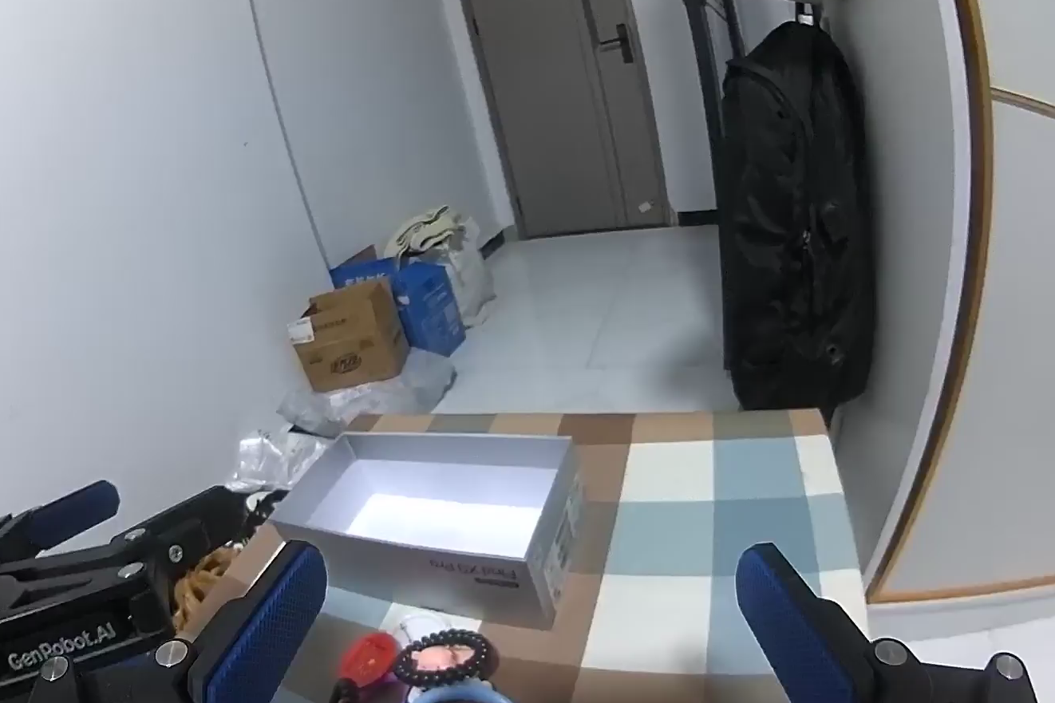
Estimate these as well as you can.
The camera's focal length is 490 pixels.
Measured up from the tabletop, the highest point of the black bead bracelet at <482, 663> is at 28mm.
